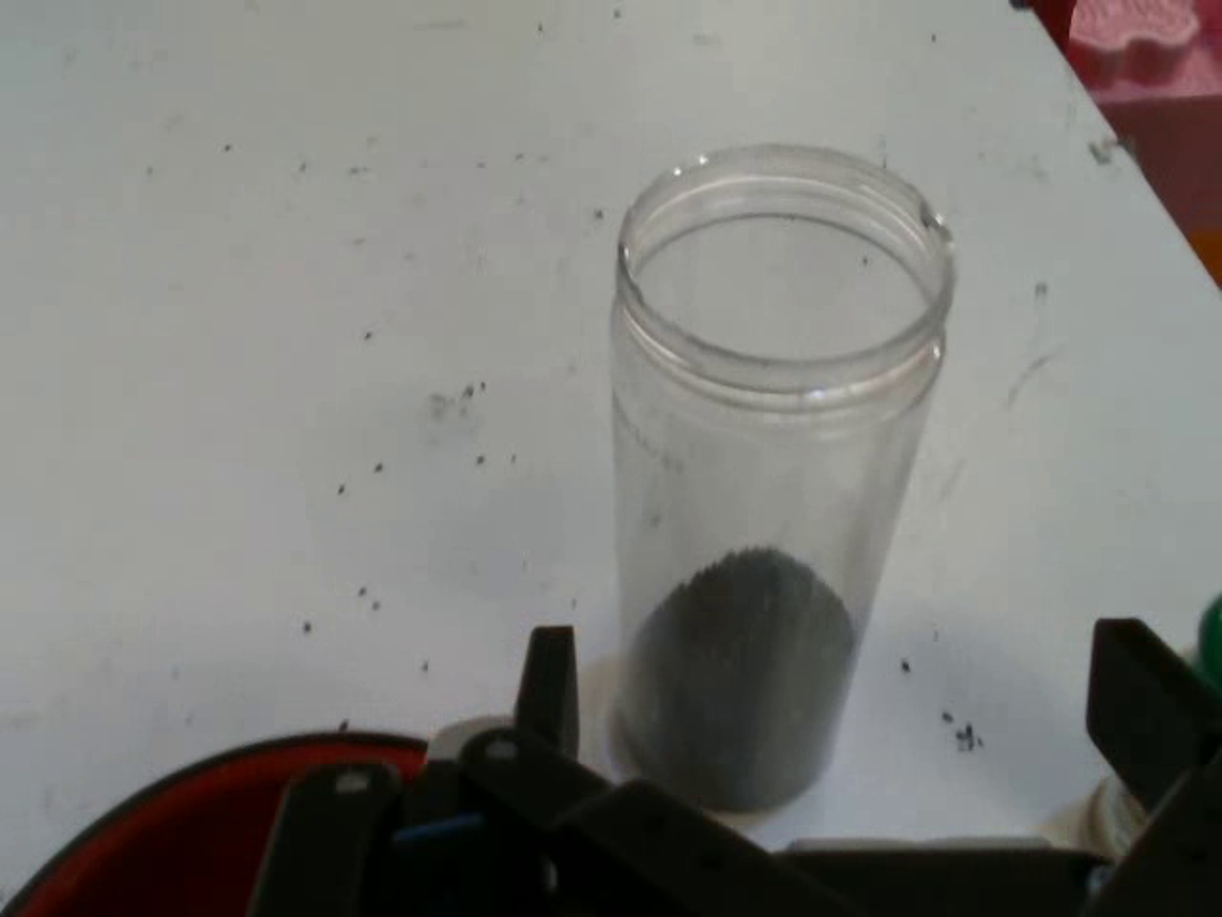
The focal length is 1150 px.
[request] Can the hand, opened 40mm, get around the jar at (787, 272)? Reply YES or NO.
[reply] NO
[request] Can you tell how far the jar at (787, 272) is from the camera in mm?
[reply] Roughly 239mm
